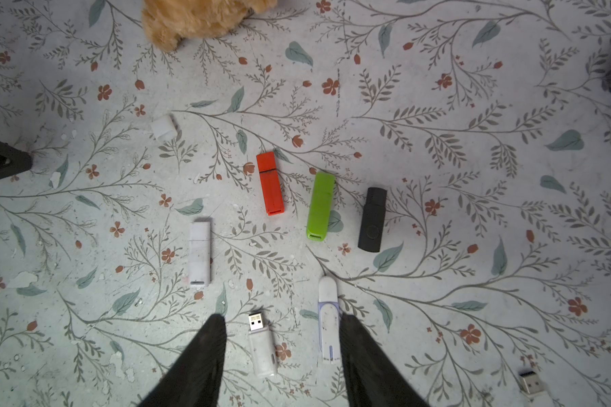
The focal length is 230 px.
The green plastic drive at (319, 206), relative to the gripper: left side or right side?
right
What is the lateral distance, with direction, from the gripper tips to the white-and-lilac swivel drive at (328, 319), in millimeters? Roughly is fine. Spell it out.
right thirty-nine millimetres
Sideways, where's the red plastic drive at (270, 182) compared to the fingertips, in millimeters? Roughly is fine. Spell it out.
left thirteen millimetres
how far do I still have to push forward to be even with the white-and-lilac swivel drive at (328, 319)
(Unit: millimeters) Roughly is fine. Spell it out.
seventy-one millimetres
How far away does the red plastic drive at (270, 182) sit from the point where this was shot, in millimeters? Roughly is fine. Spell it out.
two hundred fourteen millimetres
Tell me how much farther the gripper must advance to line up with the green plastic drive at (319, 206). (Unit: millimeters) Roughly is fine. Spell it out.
one hundred twenty-one millimetres
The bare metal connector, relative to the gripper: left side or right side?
left
